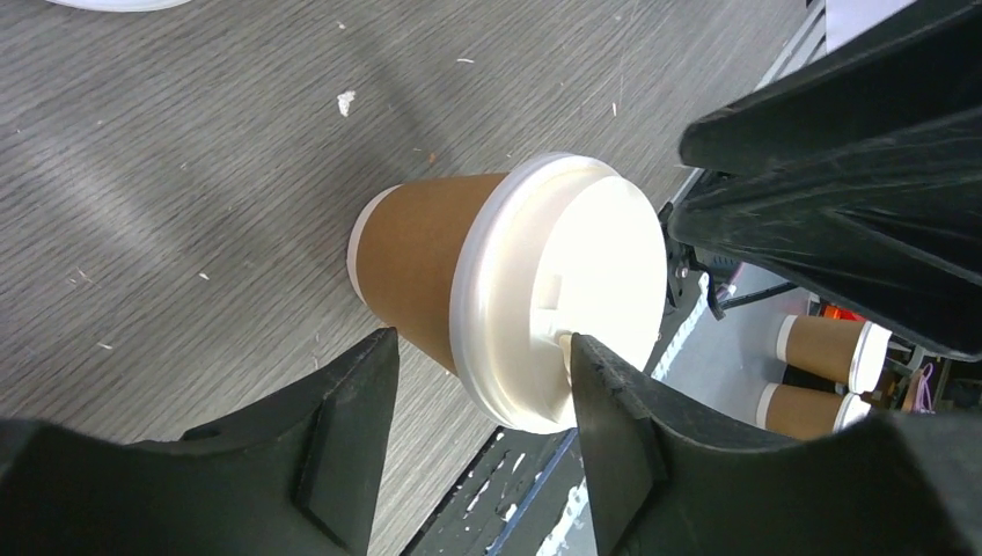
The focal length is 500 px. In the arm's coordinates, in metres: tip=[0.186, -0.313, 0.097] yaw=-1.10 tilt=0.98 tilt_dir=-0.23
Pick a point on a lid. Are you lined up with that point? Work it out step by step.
Lid: pixel (561, 265)
Spot straight below the gripper: (482, 340)
Gap right in the image ≈ 0.006 m
Gap up in the image ≈ 0.025 m
Image right, in the arm's axes = (cos(yaw), sin(yaw)) = (cos(-1.10), sin(-1.10)) = (0.454, -0.891)
Image up, in the arm's axes = (-sin(yaw), cos(yaw)) = (0.891, 0.454)
Move = gap right * image right + gap up * image up = 0.006 * (0.454, -0.891) + 0.025 * (0.891, 0.454) = (0.025, 0.006) m
Goal = tip + move = (0.186, -0.313) + (0.025, 0.006) = (0.211, -0.307) m
Distance to move = sqrt(0.025^2 + 0.006^2) = 0.026 m
Lined up (within 0.02 m)? 0.026 >= 0.02, so no
